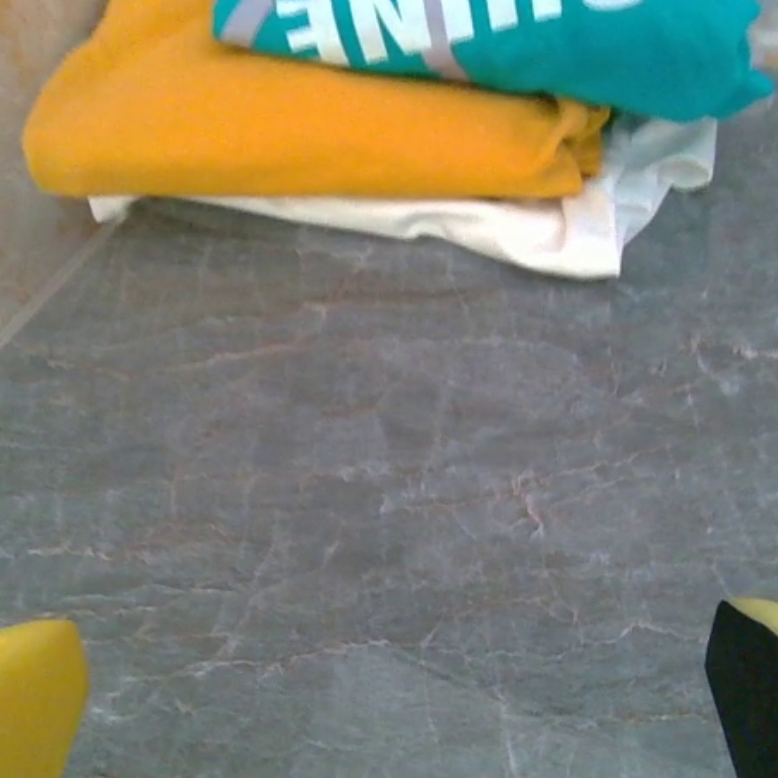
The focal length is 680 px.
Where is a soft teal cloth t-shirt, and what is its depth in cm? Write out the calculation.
Position in the image: (643, 43)
Edge pixels: (244, 48), (749, 48)
Size in the image = 749 - 244 = 505 px
Real size ~ 19.8 cm
Distance = focal length * real size / size in the image = 680 * 19.8 / 505 = 26.7 cm
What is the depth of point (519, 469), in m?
0.219
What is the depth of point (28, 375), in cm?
27.0
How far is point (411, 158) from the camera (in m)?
0.266
